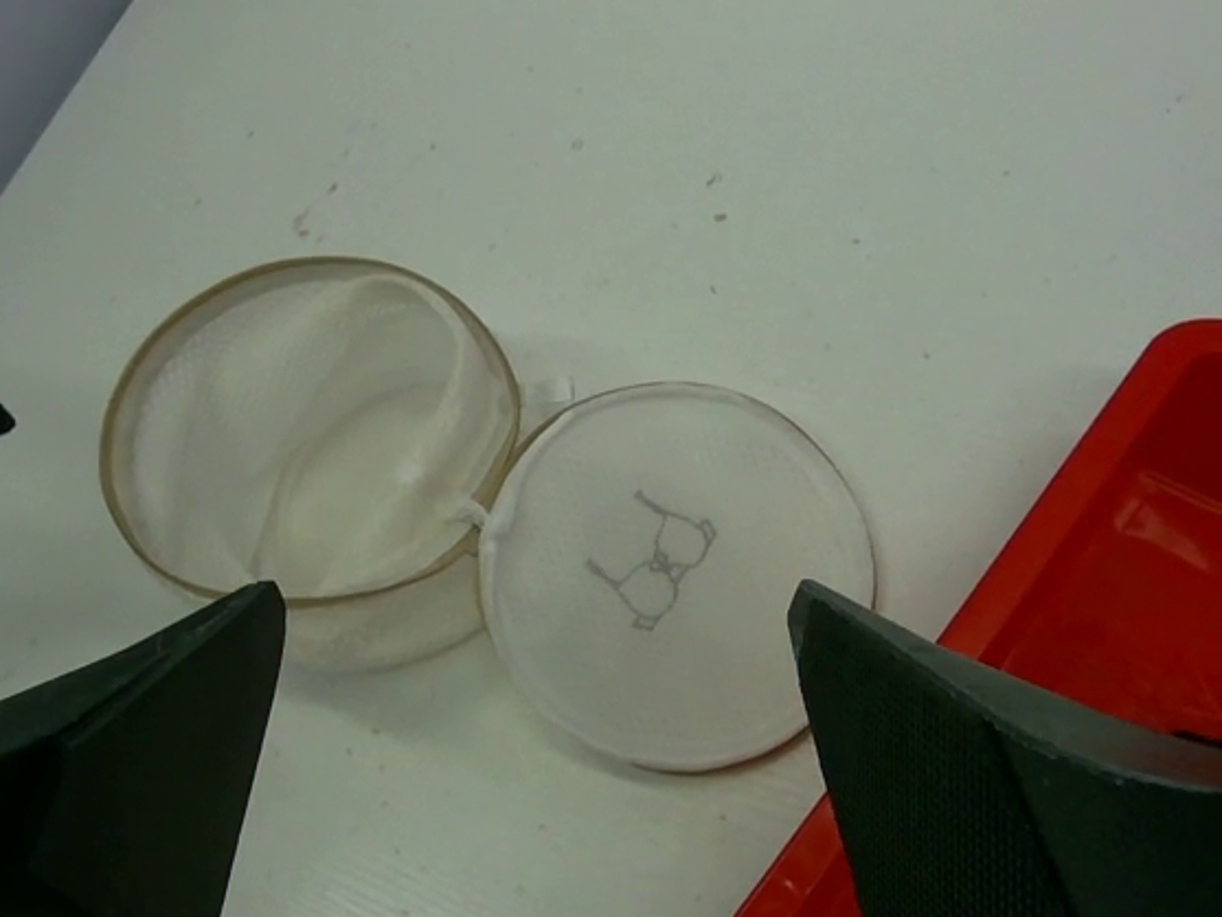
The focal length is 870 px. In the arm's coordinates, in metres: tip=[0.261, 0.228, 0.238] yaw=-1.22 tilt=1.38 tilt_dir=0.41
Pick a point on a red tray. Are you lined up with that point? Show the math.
Red tray: pixel (1098, 602)
Going straight down, the gripper lands at: (707, 789)
Offset right in the picture ≈ 0.153 m
Offset up in the picture ≈ 0.059 m
Picture right, in the arm's axes = (cos(yaw), sin(yaw)) = (cos(-1.22), sin(-1.22)) = (0.344, -0.939)
Picture up, in the arm's axes = (-sin(yaw), cos(yaw)) = (0.939, 0.344)
Move = offset right × picture right + offset up × picture up = 0.153 × (0.344, -0.939) + 0.059 × (0.939, 0.344) = (0.108, -0.123) m
Target = tip + move = (0.261, 0.228) + (0.108, -0.123) = (0.369, 0.105) m
Distance to move = √(0.108² + (-0.123)²) = 0.164 m
Lined up (within 0.02 m)? 0.164 ≥ 0.02, so no
